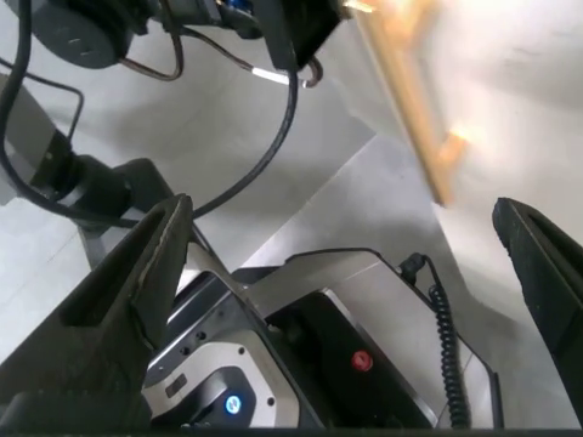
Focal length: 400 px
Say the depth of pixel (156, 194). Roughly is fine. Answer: 550 mm
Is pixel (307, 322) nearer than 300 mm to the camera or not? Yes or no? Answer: No
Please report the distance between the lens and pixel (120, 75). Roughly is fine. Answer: 648 mm
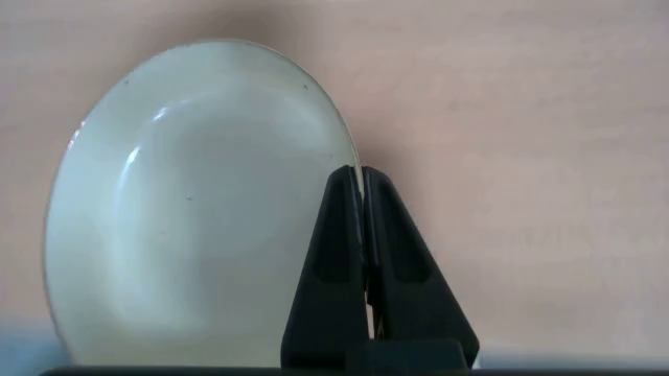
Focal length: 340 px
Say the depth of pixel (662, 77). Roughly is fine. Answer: 174 mm
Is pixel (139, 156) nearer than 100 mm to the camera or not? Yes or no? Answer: No
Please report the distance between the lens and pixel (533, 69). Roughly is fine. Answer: 183 mm
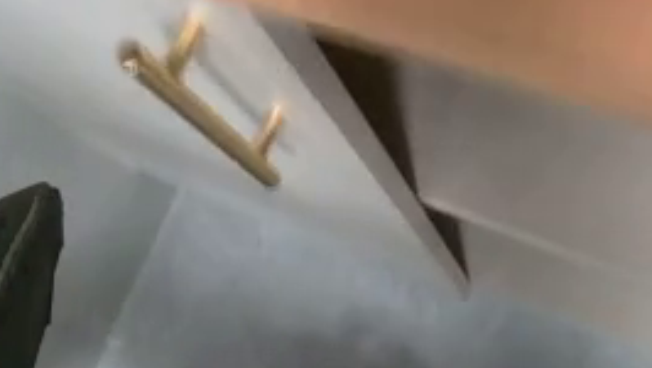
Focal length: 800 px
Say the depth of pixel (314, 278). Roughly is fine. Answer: 983 mm
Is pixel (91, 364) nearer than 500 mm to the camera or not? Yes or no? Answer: No
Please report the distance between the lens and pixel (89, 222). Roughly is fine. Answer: 941 mm
